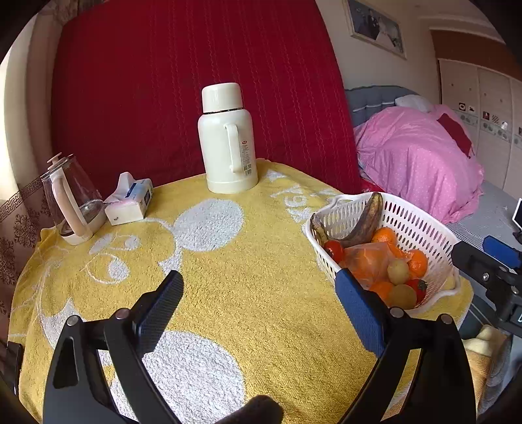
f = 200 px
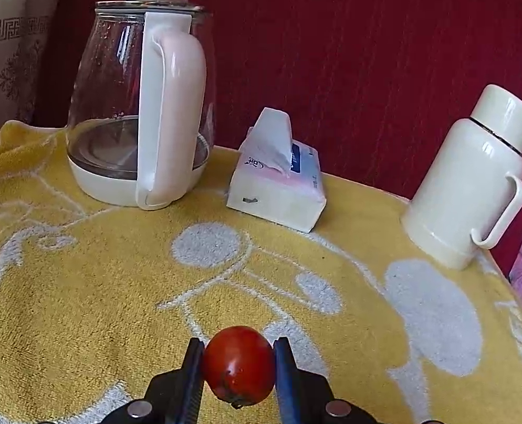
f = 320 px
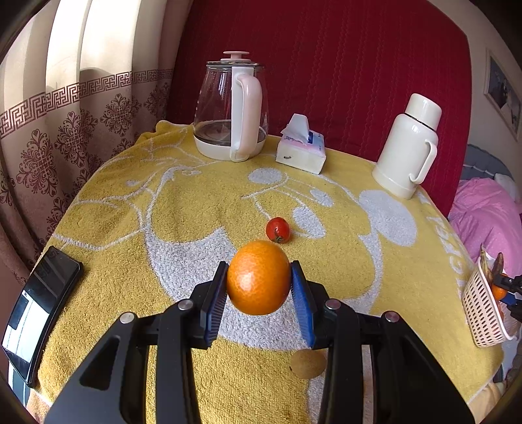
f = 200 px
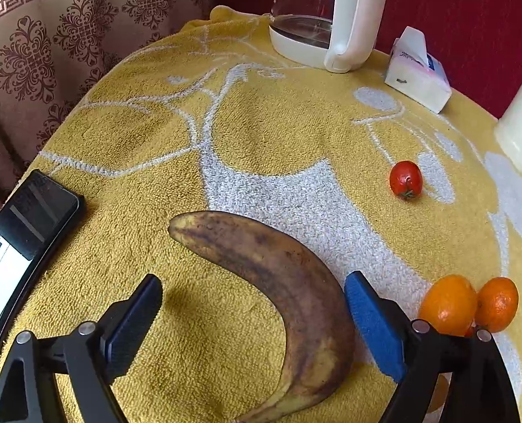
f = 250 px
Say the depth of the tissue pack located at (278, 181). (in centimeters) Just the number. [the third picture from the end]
30.6
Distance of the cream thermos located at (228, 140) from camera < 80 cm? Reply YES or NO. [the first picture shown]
YES
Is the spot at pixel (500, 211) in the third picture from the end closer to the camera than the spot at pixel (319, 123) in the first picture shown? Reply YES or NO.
YES
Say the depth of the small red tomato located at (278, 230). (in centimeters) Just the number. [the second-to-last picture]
22.1
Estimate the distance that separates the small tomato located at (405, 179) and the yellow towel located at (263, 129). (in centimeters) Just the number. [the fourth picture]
11.6
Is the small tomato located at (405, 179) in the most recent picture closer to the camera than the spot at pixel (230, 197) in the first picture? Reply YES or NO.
YES
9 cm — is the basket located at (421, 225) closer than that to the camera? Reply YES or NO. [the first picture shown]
NO
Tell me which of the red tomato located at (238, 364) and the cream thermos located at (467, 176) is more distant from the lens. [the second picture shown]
cream thermos
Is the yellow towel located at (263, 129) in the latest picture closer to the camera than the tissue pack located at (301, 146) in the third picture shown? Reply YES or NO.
YES
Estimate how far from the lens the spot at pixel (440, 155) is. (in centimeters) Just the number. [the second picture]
38.1
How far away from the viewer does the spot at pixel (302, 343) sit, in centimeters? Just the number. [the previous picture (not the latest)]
14.6
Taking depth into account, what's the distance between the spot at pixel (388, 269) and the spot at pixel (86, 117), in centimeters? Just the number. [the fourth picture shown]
27.3
